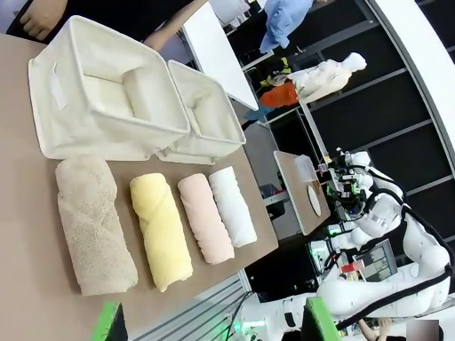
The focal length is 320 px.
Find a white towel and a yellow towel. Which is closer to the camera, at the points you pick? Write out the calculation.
White towel: pixel (233, 209), depth ≈ 86.8 cm
Yellow towel: pixel (152, 199), depth ≈ 58.6 cm
Depths: 58.6 < 86.8
Closer to the camera: yellow towel
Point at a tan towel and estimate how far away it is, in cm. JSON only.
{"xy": [102, 262], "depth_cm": 42.2}
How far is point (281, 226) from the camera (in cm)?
300.7
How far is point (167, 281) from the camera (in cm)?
56.4
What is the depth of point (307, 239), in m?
2.050
